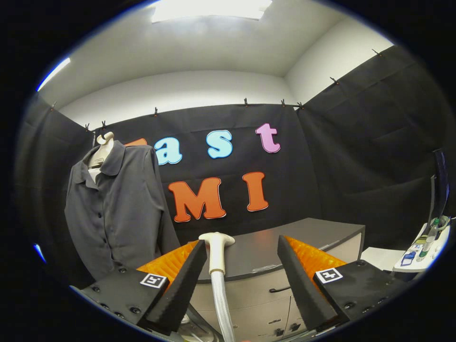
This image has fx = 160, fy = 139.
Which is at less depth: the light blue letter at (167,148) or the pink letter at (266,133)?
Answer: light blue letter
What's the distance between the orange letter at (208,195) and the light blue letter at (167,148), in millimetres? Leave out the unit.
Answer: 531
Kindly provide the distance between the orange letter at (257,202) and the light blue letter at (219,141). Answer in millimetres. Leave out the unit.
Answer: 623
